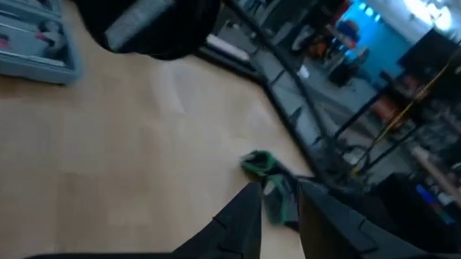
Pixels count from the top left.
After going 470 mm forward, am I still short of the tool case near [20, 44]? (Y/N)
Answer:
N.
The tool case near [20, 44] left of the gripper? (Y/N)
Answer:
Y.
